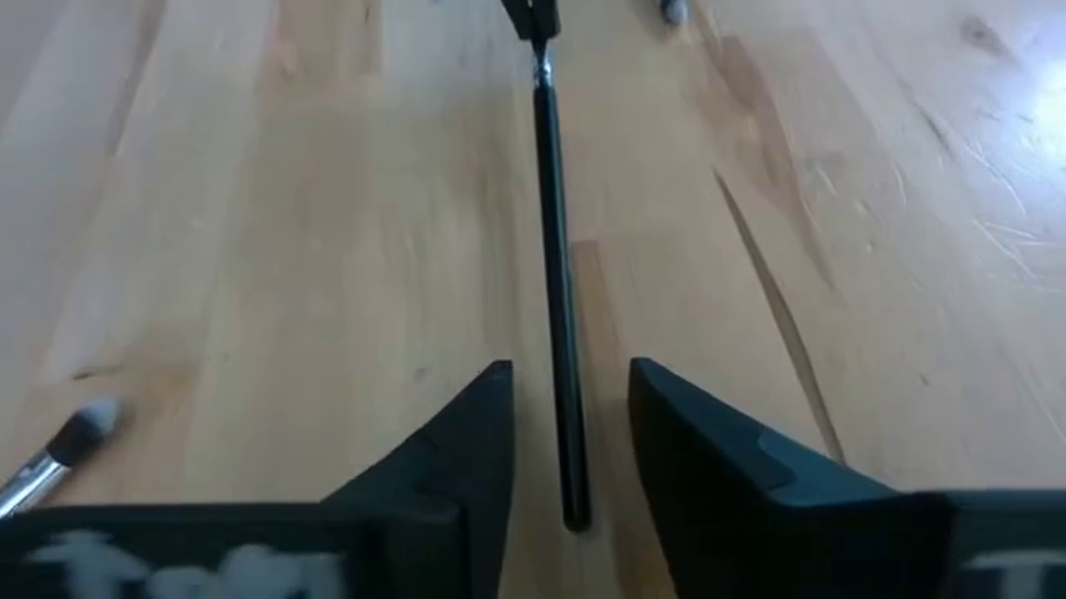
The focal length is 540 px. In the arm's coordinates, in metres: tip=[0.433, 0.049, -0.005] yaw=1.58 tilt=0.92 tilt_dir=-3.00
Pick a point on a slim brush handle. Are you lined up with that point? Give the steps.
Slim brush handle: pixel (550, 155)
Spot straight below the gripper: (584, 393)
Offset right in the image ≈ -0.005 m
Offset up in the image ≈ 0.065 m
Image right, in the arm's axes = (cos(yaw), sin(yaw)) = (cos(1.58), sin(1.58)) = (-0.009, 1.000)
Image up, in the arm's axes = (-sin(yaw), cos(yaw)) = (-1.000, -0.009)
Move = offset right · image right + offset up · image up = -0.005 · (-0.009, 1.000) + 0.065 · (-1.000, -0.009) = (-0.065, -0.006) m
Target = tip + move = (0.433, 0.049) + (-0.065, -0.006) = (0.368, 0.043) m
Distance to move = √((-0.065)² + (-0.006)²) = 0.065 m
Lined up (within 0.02 m)? 0.065 ≥ 0.02, so no
